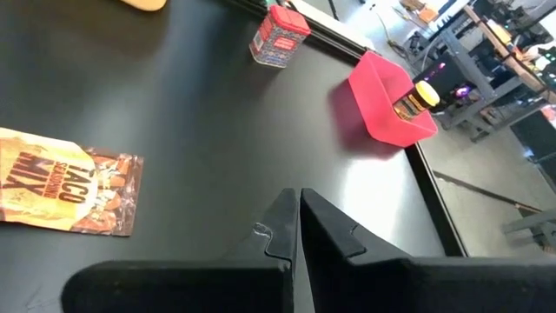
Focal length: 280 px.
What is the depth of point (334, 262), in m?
0.067
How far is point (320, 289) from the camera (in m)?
0.079
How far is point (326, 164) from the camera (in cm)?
42.0
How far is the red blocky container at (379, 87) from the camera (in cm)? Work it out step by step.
Actual size ≈ 19.9 cm
Opposite edges: (362, 56), (411, 144)
Size in pixels = √((411 − 362)² + (144 − 56)²) = 101 px
Depth = focal length × actual size / size in pixels = 280 × 19.9 / 101 = 55.2 cm
